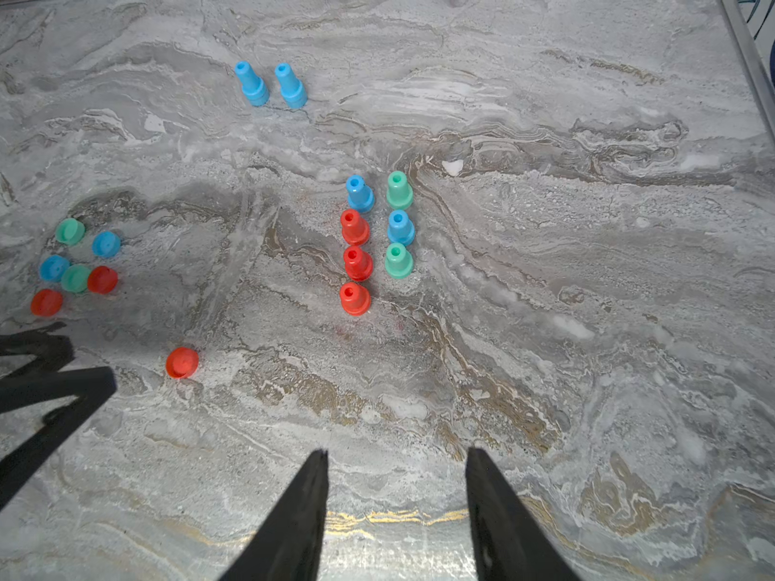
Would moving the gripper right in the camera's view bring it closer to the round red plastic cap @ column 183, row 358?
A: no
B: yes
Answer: A: no
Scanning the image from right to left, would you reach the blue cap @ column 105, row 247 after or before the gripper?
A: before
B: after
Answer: B: after
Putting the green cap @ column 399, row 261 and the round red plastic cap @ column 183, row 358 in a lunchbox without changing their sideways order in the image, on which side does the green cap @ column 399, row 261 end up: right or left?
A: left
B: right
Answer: B: right
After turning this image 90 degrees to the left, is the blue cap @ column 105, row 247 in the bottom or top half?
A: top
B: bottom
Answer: B: bottom
